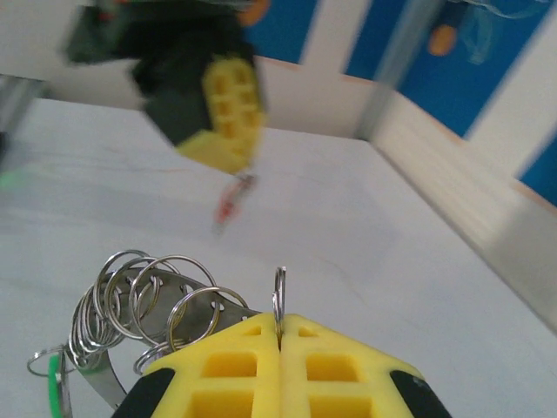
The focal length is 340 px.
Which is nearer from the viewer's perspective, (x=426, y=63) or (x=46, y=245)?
(x=46, y=245)

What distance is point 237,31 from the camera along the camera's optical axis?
0.606 feet

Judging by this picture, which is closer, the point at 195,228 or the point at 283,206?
the point at 195,228

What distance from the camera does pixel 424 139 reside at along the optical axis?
74.6cm

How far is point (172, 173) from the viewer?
52.1cm

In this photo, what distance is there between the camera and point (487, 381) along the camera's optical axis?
0.38 m

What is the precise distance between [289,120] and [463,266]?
50.6 centimetres

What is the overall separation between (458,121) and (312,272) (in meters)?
0.46

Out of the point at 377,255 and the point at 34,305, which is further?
the point at 377,255

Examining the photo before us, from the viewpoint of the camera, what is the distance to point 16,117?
20.50 inches

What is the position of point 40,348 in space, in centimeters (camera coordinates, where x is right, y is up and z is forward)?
(-19.5, -11.5, 27.9)

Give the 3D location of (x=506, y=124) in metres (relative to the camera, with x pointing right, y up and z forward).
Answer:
(0.396, 0.145, 0.585)

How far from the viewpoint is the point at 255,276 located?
40.8 centimetres

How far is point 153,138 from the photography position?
0.59 meters

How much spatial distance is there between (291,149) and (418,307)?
1.298ft

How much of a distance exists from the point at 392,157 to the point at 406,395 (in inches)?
32.71

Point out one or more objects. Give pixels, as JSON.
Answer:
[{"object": "bent metal strip", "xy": [104, 383]}, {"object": "red-tagged key", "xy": [231, 202]}, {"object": "keyring", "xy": [278, 294]}, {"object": "green tag", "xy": [56, 383]}]

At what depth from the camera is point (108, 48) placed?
0.508 feet
